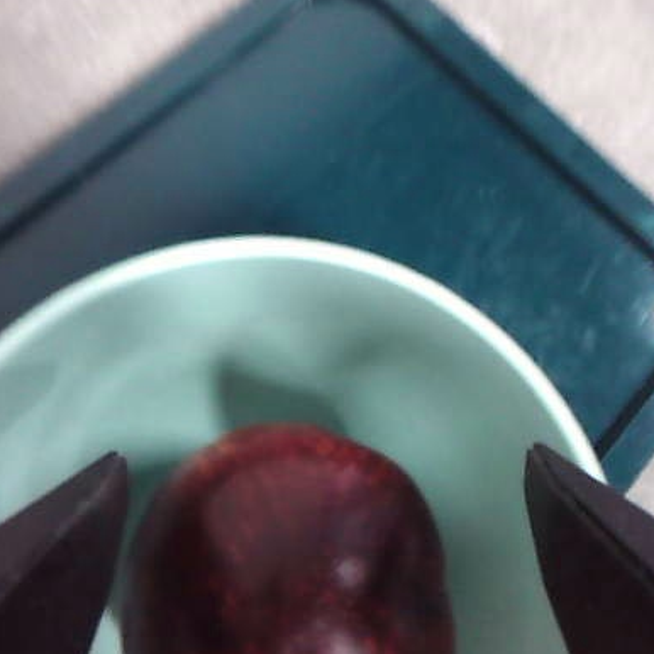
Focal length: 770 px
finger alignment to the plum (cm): 0.7 to the left and 1.0 down
